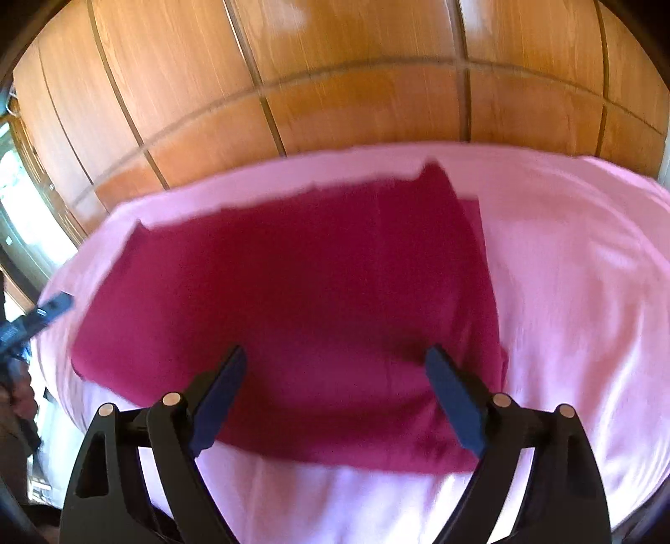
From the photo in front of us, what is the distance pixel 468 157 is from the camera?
33.4 centimetres

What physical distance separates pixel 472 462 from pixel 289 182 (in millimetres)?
413

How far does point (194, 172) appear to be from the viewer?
0.582 metres

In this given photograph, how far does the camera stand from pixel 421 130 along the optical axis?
0.440 meters

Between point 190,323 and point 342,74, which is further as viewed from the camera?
point 342,74

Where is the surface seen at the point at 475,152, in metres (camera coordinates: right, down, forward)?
(0.235, -0.212, 0.346)

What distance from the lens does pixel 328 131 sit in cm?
47.7

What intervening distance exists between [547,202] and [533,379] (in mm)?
230

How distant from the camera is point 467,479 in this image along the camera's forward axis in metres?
0.095

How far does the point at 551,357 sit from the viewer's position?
12.6cm

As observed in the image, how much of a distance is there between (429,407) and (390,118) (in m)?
0.505

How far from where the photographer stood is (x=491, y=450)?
4.8 cm

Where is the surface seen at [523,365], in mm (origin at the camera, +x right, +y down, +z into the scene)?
(125, 56, 131)

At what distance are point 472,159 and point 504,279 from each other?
253 mm

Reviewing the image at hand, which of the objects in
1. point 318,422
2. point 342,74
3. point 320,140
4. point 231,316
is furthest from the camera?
point 320,140

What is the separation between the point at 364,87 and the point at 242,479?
0.575m

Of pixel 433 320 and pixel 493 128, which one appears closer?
pixel 433 320

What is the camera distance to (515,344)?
14.2cm

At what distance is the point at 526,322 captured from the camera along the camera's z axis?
14.8cm

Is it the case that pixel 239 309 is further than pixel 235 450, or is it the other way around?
pixel 239 309

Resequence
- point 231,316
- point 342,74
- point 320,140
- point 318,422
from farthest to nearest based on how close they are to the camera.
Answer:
point 320,140
point 342,74
point 231,316
point 318,422

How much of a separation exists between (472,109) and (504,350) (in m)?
0.478

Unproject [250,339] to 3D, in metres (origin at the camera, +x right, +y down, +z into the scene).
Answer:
(-0.056, 0.040, 0.164)
